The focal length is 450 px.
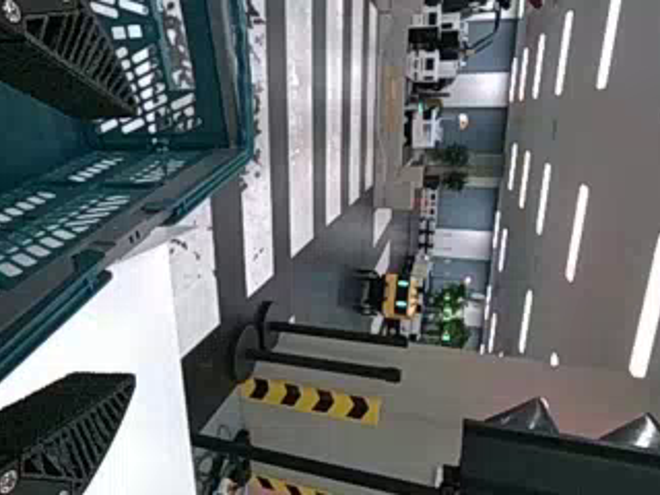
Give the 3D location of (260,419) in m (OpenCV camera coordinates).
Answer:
(-0.407, 1.008, 2.595)

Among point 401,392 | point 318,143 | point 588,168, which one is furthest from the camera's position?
point 588,168

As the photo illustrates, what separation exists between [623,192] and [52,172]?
5198mm

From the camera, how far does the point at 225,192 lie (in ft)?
7.178

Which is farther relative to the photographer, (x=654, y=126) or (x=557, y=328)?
(x=557, y=328)

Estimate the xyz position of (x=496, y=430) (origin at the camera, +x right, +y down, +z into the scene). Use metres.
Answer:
(0.558, 0.618, 1.542)

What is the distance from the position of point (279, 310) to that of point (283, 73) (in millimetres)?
1557

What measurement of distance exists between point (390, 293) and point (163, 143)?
18.248 ft

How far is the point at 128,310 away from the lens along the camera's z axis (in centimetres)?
45.3

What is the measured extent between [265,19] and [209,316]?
1650 mm

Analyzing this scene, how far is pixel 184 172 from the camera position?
0.311 meters

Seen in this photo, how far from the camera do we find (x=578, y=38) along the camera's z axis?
660.5 centimetres

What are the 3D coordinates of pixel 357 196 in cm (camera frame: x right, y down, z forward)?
(32.1, -60.2, 535.4)

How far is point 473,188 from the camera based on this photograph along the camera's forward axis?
14.085m

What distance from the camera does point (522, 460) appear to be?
1499 mm

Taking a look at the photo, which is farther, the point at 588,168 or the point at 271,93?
the point at 588,168

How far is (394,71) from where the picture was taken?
665.4 centimetres

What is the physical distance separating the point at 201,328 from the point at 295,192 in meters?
1.428

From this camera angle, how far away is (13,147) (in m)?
0.312

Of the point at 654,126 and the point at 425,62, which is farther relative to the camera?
the point at 425,62

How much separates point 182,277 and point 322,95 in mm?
2294

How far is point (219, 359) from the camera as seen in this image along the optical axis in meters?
2.275

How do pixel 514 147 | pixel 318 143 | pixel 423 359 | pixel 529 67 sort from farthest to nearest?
pixel 514 147
pixel 529 67
pixel 318 143
pixel 423 359
